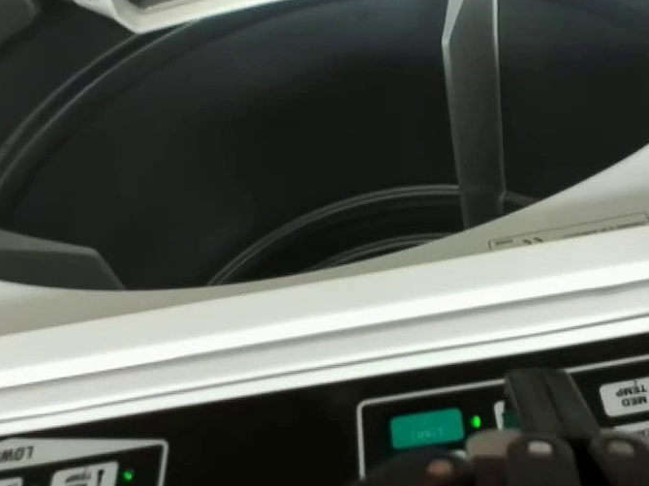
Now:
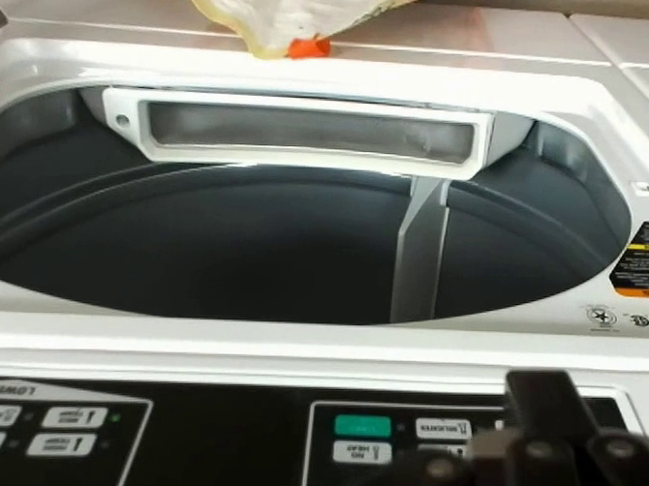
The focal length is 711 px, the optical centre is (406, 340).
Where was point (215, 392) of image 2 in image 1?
[238, 412]
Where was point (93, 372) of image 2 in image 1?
[93, 409]
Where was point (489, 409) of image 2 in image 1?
[593, 367]
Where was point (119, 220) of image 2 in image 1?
[131, 104]
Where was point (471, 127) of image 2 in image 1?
out of view
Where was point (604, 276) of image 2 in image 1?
out of view
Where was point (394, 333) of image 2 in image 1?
[443, 269]
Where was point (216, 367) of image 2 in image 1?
[233, 373]
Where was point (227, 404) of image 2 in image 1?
[254, 427]
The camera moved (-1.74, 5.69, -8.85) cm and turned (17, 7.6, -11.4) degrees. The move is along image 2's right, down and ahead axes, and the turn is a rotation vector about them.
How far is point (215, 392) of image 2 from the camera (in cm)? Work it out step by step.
Match in image 1: (238, 412)
Lens distortion: small
Corrected for the turn = (238, 412) rotated by (-17, -7.6, 11.4) degrees = (83, 595)
Disparity in y = 595 - 392 = 203 px
Pixels from centre = 595 - 340 = 255 px
Depth = (focal length × move down - pixels from centre × move ahead) / disparity = (711 × 5.69 - 255 × (-8.85)) / 203 = (4045.59 - (-2256.75)) / 203 = 6302.34 / 203 = 31.0 cm
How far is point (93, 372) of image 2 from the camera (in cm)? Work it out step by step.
Match in image 1: (93, 409)
Lens distortion: small
Corrected for the turn = (93, 409) rotated by (-17, -7.6, 11.4) degrees = (-85, 562)
Disparity in y = 562 - 372 = 190 px
Pixels from centre = 562 - 340 = 222 px
Depth = (focal length × move down - pixels from centre × move ahead) / disparity = (711 × 5.69 - 222 × (-8.85)) / 190 = (4045.59 - (-1964.7)) / 190 = 6010.29 / 190 = 31.6 cm
